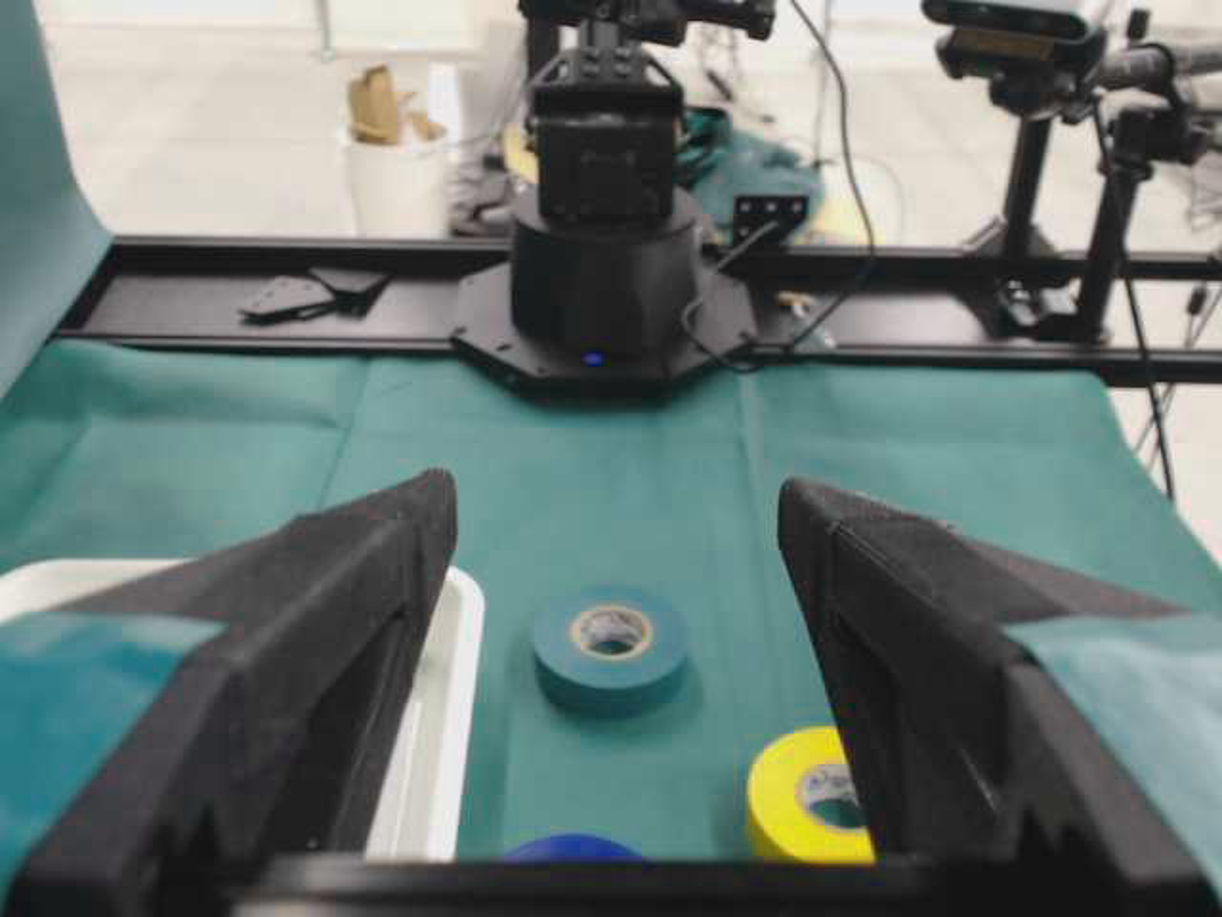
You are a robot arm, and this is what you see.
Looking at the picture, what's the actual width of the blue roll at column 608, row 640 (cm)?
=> About 7 centimetres, judging by the image.
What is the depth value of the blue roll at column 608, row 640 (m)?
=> It's roughly 0.56 metres from the lens.
